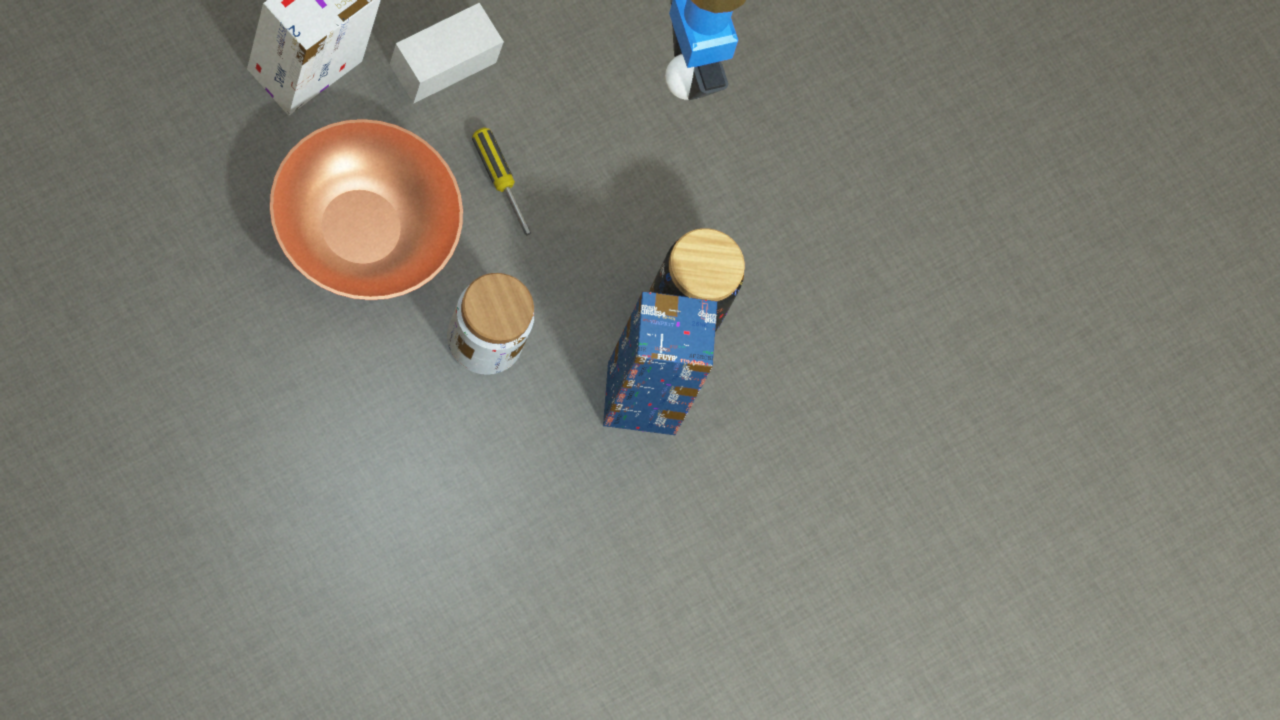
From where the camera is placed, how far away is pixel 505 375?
473.5 centimetres

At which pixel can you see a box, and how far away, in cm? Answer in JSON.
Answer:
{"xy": [308, 46], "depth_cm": 464.4}

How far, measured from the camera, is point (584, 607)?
4.667 meters

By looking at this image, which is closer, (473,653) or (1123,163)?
(473,653)

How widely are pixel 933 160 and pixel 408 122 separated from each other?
1.745 feet

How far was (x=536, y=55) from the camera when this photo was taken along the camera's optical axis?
4859 mm

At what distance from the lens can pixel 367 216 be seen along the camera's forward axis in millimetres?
4763

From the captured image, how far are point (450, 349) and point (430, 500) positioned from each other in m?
0.154

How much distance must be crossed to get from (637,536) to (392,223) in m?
0.393

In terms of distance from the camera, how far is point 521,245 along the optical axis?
4.785 metres

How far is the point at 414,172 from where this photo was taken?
4.769 metres

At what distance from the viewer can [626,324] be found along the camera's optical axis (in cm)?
465.9

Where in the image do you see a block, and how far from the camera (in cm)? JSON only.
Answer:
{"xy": [446, 53], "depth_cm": 478.6}

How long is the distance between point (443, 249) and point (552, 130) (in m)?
0.189

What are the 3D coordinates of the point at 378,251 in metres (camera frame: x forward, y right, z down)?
(4.753, -0.255, -0.106)

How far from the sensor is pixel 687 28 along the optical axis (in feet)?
14.347

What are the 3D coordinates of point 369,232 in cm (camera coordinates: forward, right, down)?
(475.8, -26.4, -12.5)
